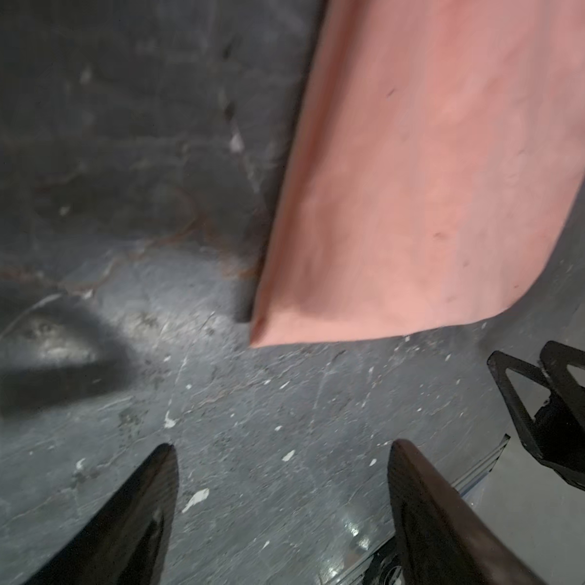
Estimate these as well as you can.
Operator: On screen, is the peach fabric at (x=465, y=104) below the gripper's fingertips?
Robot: No.
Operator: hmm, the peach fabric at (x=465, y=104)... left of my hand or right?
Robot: Right, no doubt.
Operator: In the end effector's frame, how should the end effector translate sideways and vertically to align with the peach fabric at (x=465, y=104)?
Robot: It's 6.3 centimetres to the right and 8.8 centimetres up in the gripper's frame.
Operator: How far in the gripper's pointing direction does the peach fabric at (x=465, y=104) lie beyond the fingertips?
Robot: 6.3 centimetres along the approach axis.
